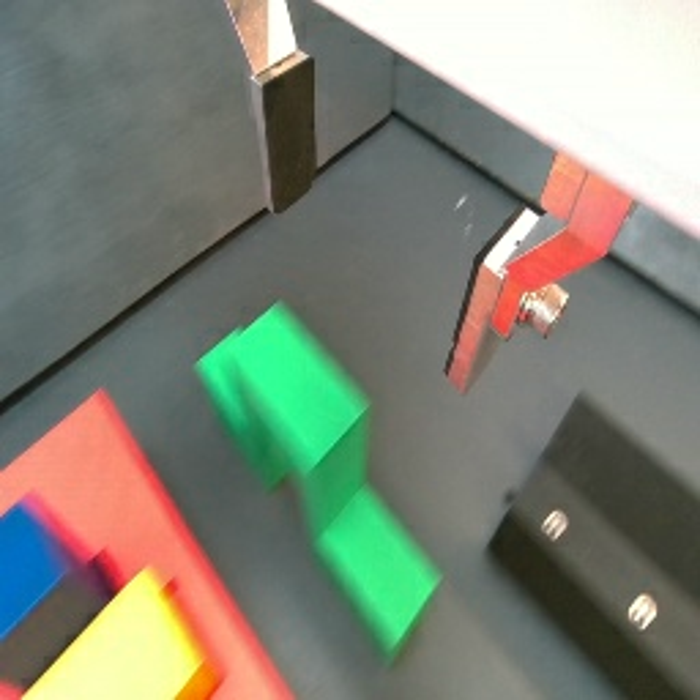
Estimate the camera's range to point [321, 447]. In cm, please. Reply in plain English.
The distance between the lens and point [321, 447] is 16.7 centimeters.
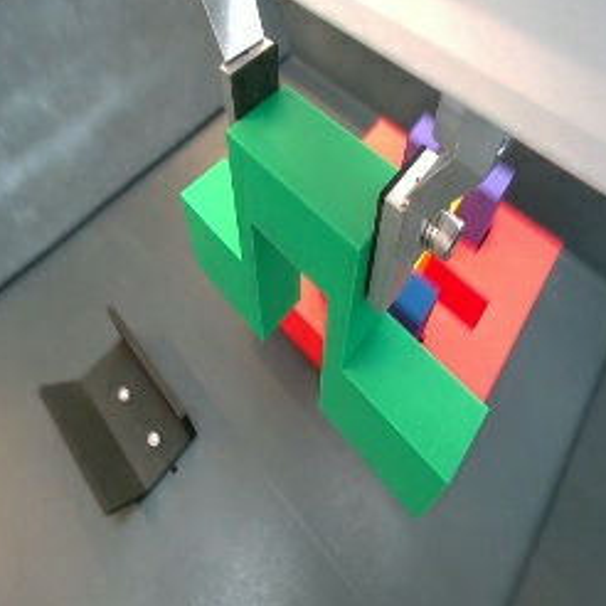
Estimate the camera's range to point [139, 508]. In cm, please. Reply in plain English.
The distance between the lens and point [139, 508] is 34.4 centimeters.
